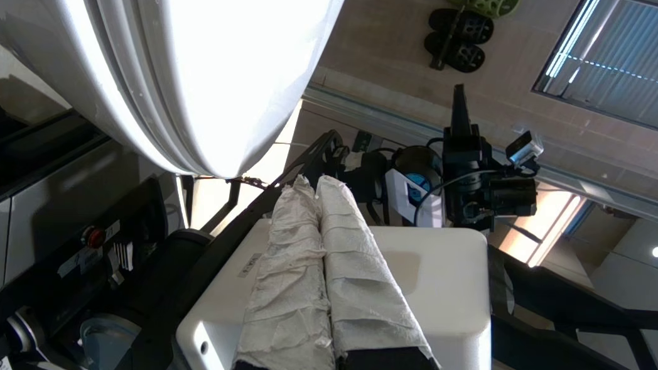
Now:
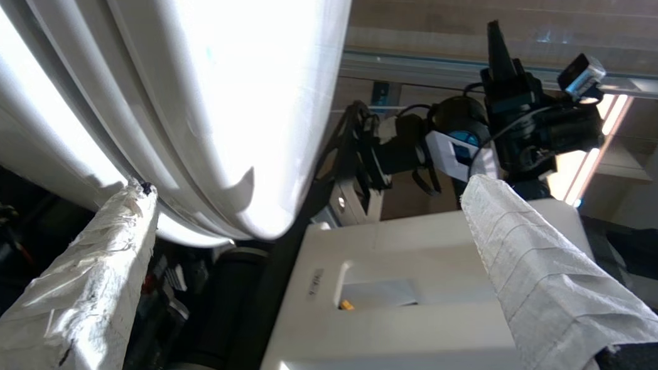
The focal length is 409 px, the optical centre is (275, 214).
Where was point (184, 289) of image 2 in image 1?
[130, 268]
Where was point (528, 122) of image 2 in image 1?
[476, 179]
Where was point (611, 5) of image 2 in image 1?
[577, 118]
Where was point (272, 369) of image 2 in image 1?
[190, 327]
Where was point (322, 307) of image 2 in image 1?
[249, 284]
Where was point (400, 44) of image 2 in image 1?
[388, 101]
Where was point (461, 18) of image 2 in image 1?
[450, 97]
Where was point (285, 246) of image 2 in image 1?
[233, 231]
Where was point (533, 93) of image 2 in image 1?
[481, 152]
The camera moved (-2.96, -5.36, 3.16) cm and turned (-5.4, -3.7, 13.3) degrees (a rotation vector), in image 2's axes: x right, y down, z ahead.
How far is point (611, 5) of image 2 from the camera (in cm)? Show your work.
Match in image 1: (577, 118)
Lens distortion: small
With the camera's turn undone = (577, 118) rotated by (5.4, 3.7, -13.3) degrees = (594, -7)
Parallax in x = 594 - 611 = -17 px
Pixels from centre = 594 - 275 = 319 px
Depth = (focal length × move right - pixels from centre × move ahead) / parallax = (409 × (-2.96) - 319 × 3.16) / (-17) = (-1210.64 - 1008.04) / (-17) = -2218.68 / (-17) = 130.5 cm
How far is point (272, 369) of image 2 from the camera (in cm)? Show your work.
Match in image 1: (190, 327)
Lens distortion: small
With the camera's turn undone = (190, 327) rotated by (5.4, 3.7, -13.3) degrees = (242, 299)
Parallax in y = 299 - 369 = -70 px
Pixels from centre = 299 - 214 = 85 px
Depth = (focal length × move down - pixels from centre × move ahead) / parallax = (409 × (-5.36) - 85 × 3.16) / (-70) = (-2192.24 - 268.6) / (-70) = -2460.84 / (-70) = 35.2 cm
